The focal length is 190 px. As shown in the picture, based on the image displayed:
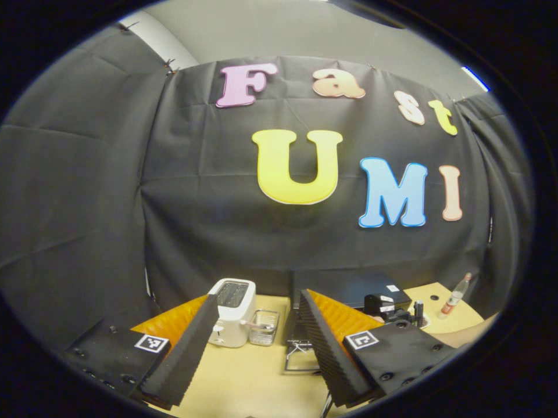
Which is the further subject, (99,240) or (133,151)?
(133,151)

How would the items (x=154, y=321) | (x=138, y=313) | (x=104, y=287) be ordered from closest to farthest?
(x=154, y=321) → (x=104, y=287) → (x=138, y=313)

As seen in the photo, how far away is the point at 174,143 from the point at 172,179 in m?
0.20

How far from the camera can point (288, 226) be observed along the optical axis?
710mm

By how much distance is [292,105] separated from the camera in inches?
26.77

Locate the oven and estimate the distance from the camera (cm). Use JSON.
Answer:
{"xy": [340, 285], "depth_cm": 49.2}

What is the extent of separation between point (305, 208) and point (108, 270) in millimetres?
787

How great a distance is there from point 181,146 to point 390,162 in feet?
3.01

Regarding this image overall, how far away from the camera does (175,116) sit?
2.228 ft

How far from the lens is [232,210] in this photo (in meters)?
0.71

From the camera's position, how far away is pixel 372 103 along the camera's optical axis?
0.66 meters

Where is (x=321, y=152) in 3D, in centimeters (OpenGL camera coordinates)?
(17.2, 24.7, -68.7)

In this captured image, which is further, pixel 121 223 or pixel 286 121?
pixel 286 121

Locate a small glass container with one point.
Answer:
(265, 327)

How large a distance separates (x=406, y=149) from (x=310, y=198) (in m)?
0.55

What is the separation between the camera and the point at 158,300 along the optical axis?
734 millimetres

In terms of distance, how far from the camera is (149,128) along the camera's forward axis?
61.0 centimetres

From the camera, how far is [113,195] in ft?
1.52

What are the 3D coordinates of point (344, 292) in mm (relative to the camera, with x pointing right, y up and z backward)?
(191, -260, -447)

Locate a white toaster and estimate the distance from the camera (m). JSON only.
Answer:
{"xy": [232, 310], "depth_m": 0.392}
